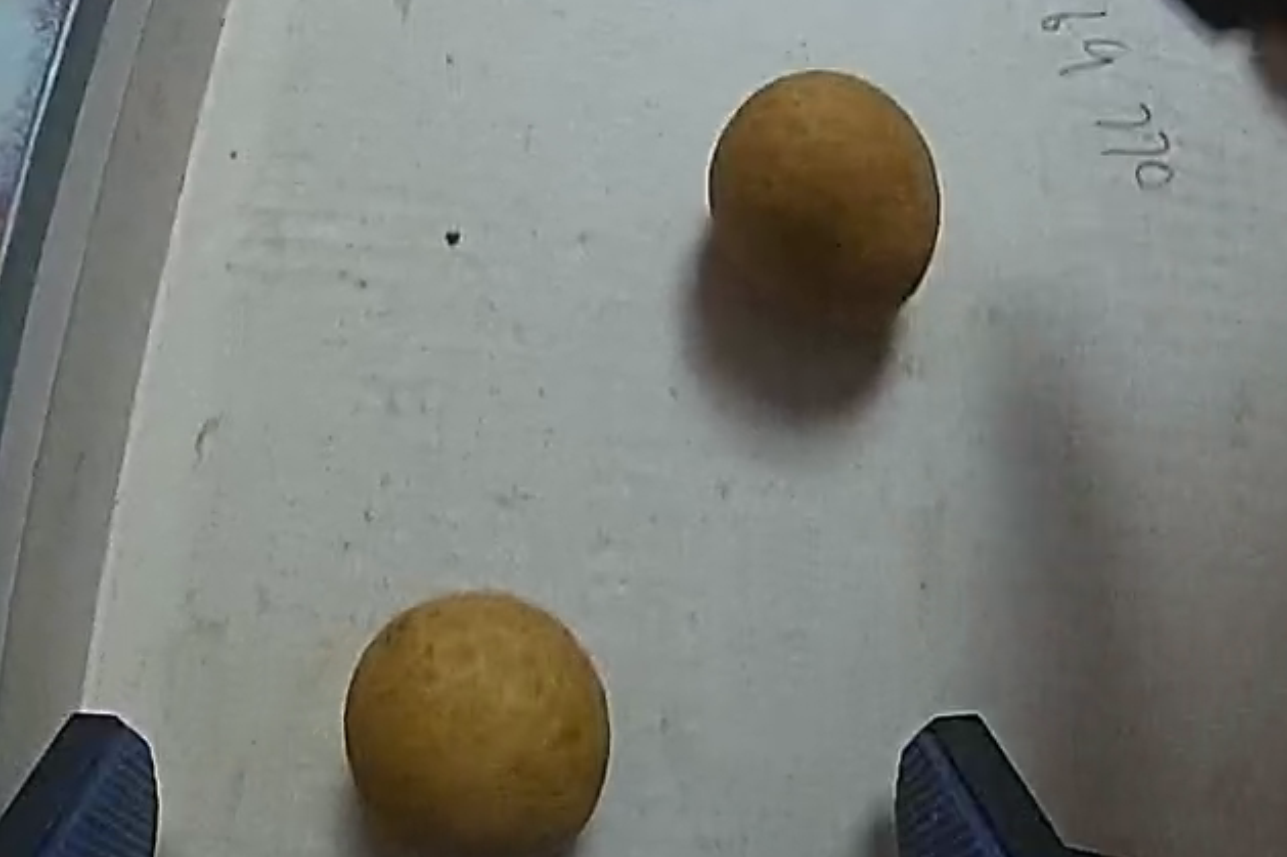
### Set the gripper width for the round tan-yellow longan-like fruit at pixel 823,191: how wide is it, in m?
0.024 m, roughly.

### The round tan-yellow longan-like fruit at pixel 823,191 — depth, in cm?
Maybe 12.0 cm.

